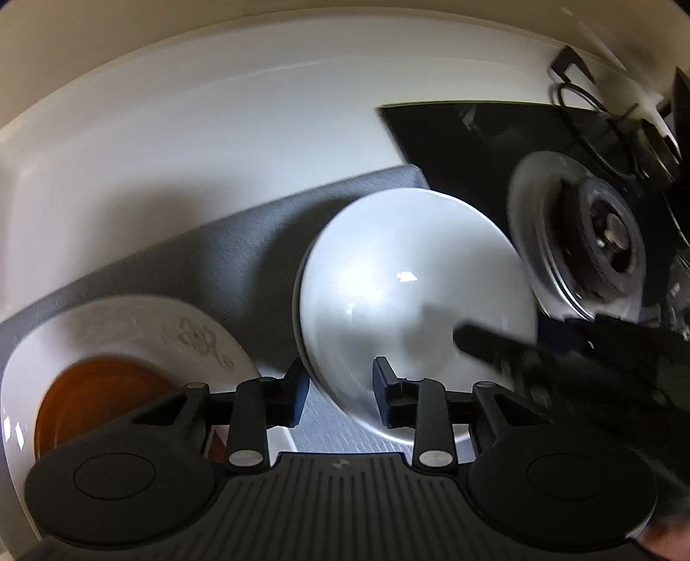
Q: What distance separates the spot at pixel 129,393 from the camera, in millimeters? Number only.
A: 145
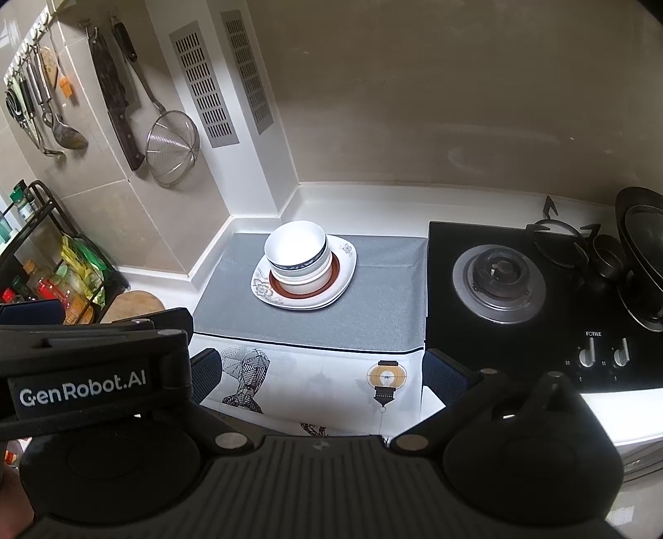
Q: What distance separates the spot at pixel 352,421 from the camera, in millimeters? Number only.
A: 441
